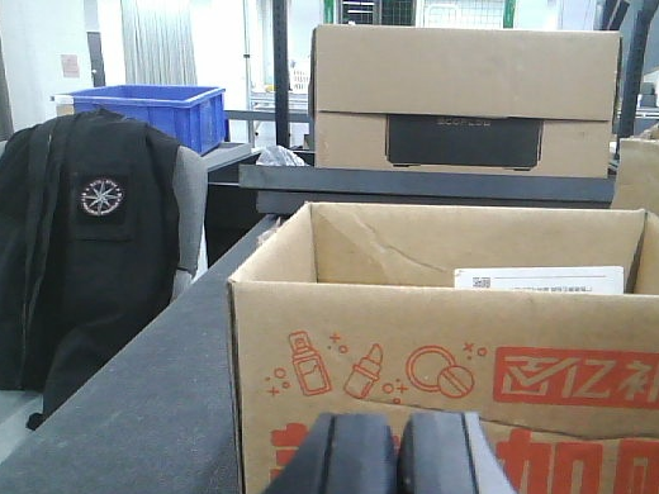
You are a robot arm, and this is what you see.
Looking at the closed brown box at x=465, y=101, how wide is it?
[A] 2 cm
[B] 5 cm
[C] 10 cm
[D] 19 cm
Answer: D
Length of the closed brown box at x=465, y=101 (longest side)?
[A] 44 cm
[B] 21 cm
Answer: A
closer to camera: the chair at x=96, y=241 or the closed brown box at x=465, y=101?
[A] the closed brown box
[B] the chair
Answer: A
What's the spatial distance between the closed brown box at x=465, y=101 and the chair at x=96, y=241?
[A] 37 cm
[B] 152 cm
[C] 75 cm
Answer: C
